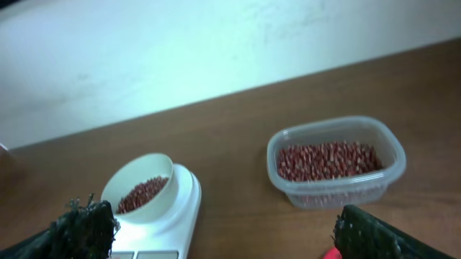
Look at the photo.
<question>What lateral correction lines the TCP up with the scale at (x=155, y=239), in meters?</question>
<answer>left 0.107 m</answer>
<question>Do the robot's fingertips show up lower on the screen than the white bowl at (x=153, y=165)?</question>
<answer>yes</answer>
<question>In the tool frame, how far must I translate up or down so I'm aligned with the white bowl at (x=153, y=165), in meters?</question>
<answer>down 0.157 m</answer>
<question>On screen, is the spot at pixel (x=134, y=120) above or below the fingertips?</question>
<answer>above</answer>
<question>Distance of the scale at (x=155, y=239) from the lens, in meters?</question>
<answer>0.341 m</answer>
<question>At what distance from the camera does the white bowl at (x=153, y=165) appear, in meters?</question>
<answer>0.409 m</answer>
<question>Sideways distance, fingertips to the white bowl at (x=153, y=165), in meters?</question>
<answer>left 0.134 m</answer>
